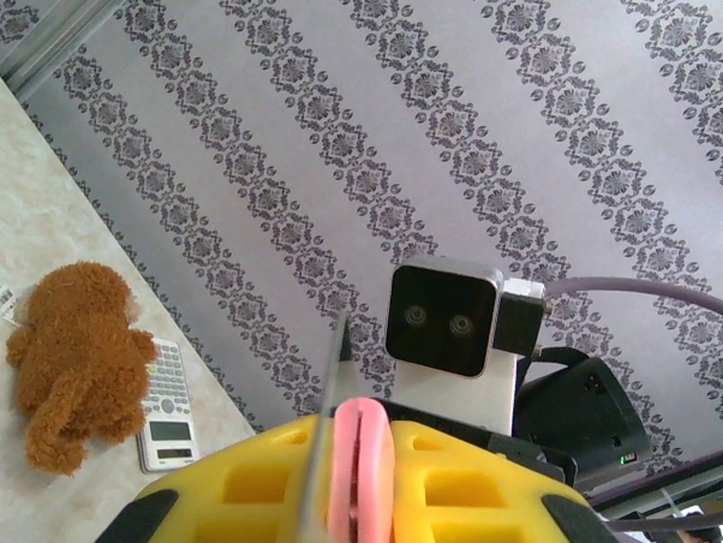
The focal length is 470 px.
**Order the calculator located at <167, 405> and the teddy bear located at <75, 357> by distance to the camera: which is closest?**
the teddy bear

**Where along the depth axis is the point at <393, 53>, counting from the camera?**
~24.0 inches

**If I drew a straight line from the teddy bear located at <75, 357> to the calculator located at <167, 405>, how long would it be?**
~6.6 inches

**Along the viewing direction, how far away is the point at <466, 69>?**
~23.6 inches

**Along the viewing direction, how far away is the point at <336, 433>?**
~2.9 inches

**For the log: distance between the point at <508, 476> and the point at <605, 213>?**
~24.8 inches

